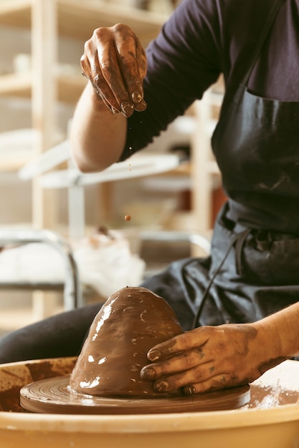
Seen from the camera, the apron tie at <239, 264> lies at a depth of 1612 mm.
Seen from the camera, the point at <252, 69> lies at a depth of 1653 mm.
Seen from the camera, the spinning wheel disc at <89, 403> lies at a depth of 1222 mm.
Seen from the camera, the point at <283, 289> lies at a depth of 1543 mm.
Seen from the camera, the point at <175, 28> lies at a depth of 1727 mm.
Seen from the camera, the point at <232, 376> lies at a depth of 1259 mm.
